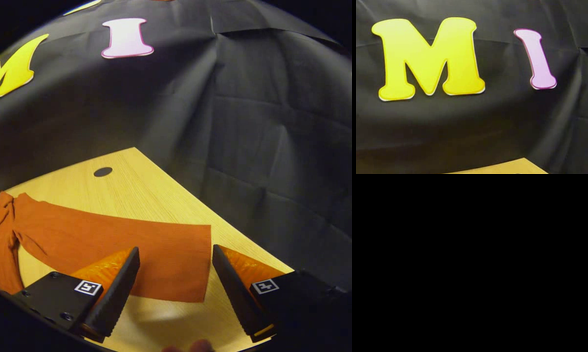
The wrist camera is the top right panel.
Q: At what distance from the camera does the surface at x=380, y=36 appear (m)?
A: 0.534 meters.
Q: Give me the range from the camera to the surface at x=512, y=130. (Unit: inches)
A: 28.2 inches.
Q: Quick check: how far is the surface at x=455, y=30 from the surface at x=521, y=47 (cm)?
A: 30.1 centimeters.
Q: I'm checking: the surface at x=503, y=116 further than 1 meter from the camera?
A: No.
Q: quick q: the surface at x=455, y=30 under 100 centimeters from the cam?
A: Yes.
